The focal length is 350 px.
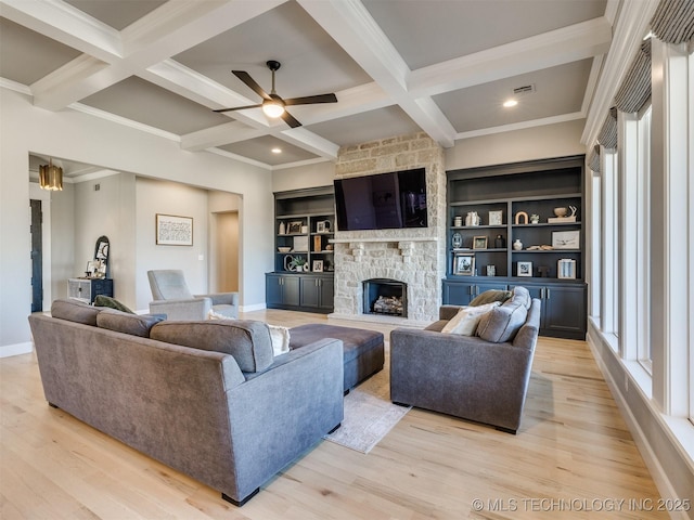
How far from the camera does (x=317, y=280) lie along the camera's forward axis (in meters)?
6.73

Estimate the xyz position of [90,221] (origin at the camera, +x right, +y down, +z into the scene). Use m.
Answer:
(-5.10, -0.77, 6.93)

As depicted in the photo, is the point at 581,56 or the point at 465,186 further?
the point at 465,186

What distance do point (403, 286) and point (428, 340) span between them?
3.28 metres

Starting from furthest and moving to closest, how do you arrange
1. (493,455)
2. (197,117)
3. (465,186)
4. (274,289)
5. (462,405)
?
(274,289), (465,186), (197,117), (462,405), (493,455)

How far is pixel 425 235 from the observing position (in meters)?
5.43

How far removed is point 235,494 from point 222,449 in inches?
8.7

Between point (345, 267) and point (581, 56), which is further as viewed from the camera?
point (345, 267)

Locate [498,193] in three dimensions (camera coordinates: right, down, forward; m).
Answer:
(2.40, -1.06, 5.53)

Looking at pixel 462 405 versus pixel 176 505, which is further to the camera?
pixel 462 405

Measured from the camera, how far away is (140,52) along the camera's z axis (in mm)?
2938

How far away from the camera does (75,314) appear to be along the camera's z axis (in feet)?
7.58

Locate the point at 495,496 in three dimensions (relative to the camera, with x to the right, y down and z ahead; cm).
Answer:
(70, 113, 166)

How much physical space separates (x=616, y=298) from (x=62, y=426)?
4620mm

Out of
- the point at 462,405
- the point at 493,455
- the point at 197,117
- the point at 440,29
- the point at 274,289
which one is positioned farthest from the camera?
the point at 274,289

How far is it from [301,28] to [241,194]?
418cm

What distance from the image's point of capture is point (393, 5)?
2.63m

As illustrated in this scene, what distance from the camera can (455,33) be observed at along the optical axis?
297 centimetres

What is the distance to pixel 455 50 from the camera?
3223 mm

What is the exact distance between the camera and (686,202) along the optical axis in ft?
5.41

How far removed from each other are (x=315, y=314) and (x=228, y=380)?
17.1 ft

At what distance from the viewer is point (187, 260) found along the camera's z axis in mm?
7078

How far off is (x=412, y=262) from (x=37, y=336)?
450cm
